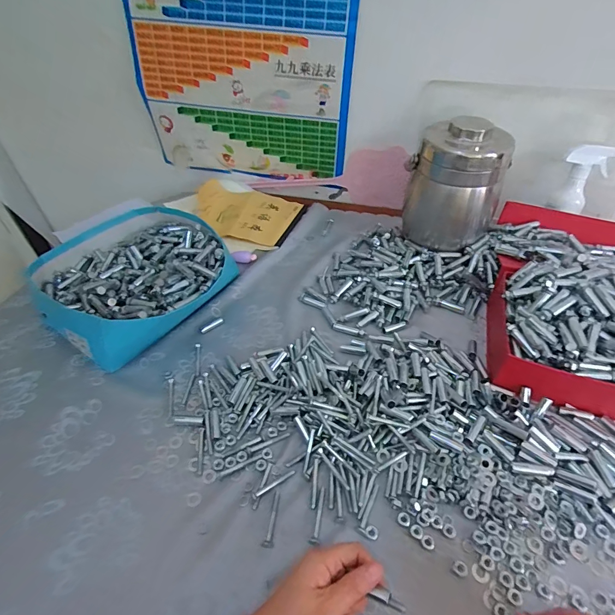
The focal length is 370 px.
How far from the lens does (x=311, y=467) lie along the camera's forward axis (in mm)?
440

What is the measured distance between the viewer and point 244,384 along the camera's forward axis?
515 millimetres

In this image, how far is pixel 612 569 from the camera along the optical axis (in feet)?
1.222

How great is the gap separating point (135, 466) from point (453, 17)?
915 mm

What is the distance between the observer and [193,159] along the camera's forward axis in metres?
0.926

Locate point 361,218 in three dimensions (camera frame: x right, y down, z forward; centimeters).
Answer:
(11.9, -19.7, 82.7)

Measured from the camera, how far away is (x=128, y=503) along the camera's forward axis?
419 mm

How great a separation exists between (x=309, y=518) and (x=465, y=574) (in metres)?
0.162

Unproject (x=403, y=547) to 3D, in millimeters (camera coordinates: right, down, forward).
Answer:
(100, 248, 387)

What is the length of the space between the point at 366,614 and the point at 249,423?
0.231 metres

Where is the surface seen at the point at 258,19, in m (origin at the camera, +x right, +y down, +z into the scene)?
(-0.091, -0.537, 0.696)

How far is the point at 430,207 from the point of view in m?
0.678

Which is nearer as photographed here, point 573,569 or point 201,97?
point 573,569

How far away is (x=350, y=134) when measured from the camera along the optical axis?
0.804 meters

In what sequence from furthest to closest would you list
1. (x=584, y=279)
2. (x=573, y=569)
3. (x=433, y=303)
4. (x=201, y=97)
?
(x=201, y=97) → (x=433, y=303) → (x=584, y=279) → (x=573, y=569)

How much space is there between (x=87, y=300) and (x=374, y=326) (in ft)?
1.441

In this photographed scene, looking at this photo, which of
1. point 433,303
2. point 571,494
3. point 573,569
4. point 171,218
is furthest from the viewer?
point 171,218

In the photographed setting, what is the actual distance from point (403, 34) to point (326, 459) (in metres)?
0.758

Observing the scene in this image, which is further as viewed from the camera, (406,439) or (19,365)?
(19,365)

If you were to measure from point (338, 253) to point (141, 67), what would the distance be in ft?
1.922

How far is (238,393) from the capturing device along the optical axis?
50.8 centimetres

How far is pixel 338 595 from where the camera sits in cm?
30.6

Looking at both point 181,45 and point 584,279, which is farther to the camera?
point 181,45
